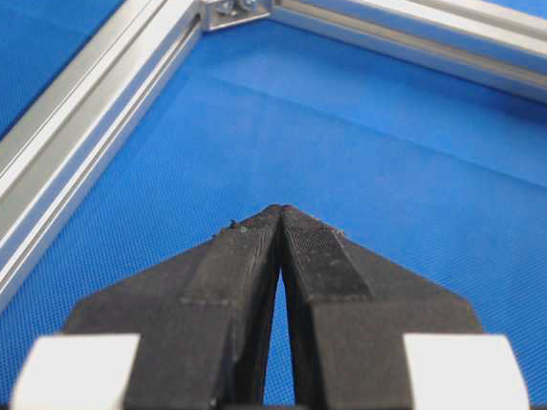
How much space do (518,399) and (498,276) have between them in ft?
0.638

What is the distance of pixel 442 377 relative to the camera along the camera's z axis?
6.5 centimetres

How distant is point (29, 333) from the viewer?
0.718 ft

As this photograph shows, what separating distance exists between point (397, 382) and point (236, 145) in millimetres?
221

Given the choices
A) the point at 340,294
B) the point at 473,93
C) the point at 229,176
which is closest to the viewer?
the point at 340,294

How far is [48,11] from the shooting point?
1.074ft

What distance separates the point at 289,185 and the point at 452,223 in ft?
0.235

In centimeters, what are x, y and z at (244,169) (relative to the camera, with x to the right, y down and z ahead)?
(-1.3, -1.6, 27.0)

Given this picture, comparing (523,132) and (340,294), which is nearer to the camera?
(340,294)

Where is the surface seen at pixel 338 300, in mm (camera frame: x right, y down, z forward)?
(8, 13, 80)

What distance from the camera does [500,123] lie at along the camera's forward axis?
0.978 feet

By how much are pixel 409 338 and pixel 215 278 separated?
3.2 centimetres

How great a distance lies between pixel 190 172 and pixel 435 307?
0.202 m

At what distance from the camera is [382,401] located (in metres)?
0.062

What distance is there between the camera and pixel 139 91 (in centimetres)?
28.1

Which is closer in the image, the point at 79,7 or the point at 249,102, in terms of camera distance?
the point at 249,102

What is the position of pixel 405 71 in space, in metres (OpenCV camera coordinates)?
(0.069, -0.070, 0.317)

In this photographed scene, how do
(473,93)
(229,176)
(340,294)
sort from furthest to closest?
1. (473,93)
2. (229,176)
3. (340,294)

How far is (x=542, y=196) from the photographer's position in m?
0.272

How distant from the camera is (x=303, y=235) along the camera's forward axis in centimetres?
12.0

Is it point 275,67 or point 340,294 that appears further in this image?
point 275,67

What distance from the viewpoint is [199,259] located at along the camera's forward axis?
10.1 centimetres
